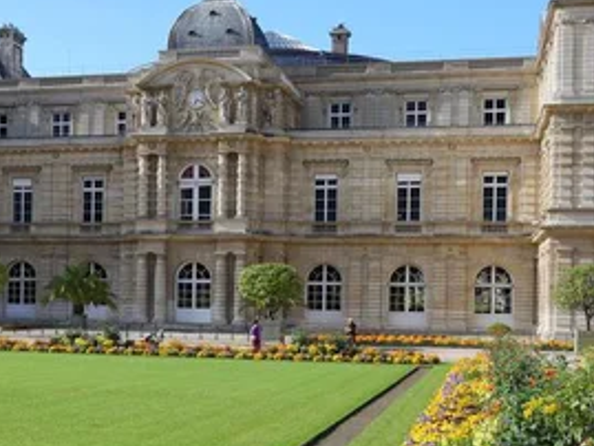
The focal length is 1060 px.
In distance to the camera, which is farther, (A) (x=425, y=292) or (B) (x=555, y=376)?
(A) (x=425, y=292)

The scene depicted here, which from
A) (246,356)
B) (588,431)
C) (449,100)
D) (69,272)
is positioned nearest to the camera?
(588,431)

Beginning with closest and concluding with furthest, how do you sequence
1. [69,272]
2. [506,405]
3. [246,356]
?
[506,405], [246,356], [69,272]

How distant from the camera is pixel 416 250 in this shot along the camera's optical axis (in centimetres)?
4944

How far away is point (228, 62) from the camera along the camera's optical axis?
48.8 meters

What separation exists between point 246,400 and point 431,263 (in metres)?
29.4

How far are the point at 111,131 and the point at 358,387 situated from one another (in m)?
35.4

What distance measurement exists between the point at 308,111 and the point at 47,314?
56.0ft

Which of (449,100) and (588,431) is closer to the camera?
(588,431)

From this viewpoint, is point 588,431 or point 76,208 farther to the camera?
point 76,208

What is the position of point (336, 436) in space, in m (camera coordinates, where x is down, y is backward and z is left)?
(3.45, -17.14, -0.64)

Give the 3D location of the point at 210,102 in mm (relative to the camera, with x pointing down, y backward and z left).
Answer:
(-5559, -49319, 4015)

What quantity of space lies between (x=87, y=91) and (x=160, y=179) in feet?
35.0

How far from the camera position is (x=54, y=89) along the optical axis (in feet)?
189

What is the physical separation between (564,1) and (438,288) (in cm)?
1369

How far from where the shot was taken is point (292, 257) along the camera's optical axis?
50.5 m

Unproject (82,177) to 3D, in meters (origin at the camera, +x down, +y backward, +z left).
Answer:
(-2.31, -52.73, 10.78)

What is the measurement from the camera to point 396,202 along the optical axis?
50189mm

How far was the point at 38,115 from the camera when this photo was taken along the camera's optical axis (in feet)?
190

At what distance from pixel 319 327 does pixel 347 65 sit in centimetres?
1438

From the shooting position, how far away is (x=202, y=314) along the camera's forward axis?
4921cm

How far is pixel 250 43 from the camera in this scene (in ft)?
176

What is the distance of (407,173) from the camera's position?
50.1 m
